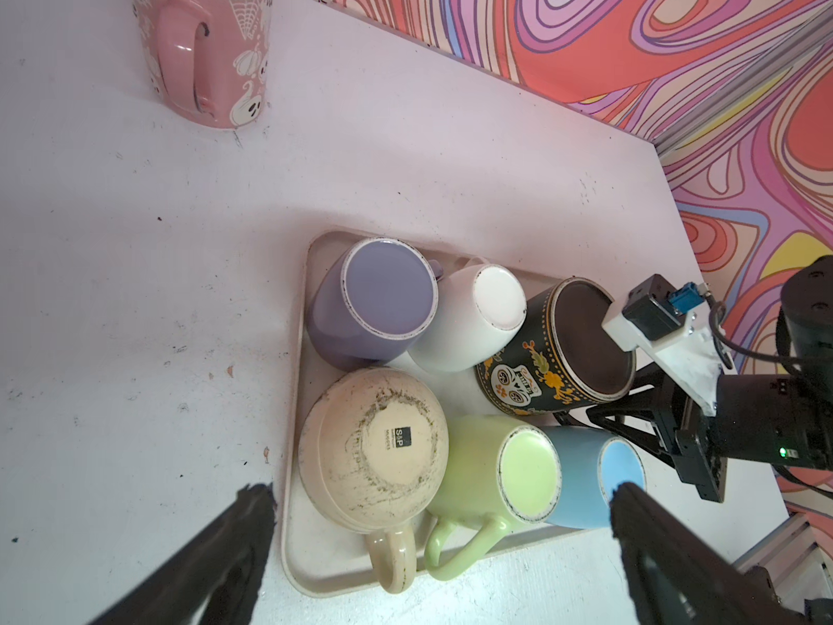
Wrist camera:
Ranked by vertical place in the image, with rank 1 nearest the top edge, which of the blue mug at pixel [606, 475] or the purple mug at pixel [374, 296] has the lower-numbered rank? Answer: the purple mug
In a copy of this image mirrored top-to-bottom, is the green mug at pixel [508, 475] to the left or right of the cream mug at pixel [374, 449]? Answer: right
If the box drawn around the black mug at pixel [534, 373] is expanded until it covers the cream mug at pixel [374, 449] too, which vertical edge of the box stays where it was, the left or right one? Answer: right
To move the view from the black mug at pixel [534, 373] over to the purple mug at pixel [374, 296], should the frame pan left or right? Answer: left
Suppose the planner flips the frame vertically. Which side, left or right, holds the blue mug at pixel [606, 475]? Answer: right
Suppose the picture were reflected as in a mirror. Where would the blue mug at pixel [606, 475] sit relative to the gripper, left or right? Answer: left
